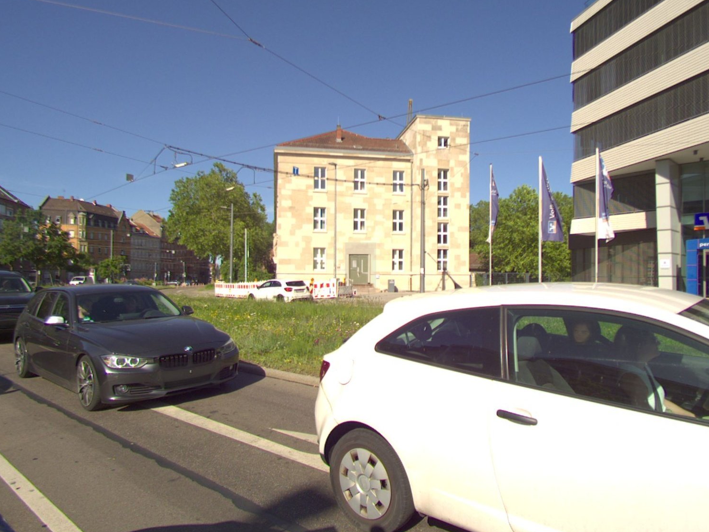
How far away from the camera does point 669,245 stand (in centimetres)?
2823

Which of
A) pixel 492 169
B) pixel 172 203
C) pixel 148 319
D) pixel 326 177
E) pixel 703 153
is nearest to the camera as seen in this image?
pixel 148 319

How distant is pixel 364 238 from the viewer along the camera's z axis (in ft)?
140

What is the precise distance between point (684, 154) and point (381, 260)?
77.2 ft

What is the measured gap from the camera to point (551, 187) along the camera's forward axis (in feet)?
75.3

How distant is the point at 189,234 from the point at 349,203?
26916 millimetres

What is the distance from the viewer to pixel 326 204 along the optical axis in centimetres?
4237

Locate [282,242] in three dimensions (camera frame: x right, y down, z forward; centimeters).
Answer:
(-630, -197, 4162)

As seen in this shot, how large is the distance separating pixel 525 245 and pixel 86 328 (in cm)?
6516

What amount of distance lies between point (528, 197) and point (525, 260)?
8.95 meters

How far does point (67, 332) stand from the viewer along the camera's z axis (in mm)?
5829

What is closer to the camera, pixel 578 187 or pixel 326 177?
pixel 578 187

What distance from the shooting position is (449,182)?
42812mm

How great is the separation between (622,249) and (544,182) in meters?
14.9

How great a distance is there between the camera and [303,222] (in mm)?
41983

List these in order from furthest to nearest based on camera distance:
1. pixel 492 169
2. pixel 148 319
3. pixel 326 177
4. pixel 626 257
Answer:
pixel 326 177 > pixel 626 257 > pixel 492 169 > pixel 148 319

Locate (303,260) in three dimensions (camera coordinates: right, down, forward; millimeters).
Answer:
(-4521, -454, 41863)

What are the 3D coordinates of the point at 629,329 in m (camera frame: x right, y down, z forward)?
(1.39, 0.31, 2.40)

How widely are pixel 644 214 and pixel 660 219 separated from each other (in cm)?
270

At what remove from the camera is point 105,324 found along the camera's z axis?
5978 mm

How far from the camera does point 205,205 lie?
65072 millimetres

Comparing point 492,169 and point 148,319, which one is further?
point 492,169

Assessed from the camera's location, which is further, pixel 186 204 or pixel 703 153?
pixel 186 204
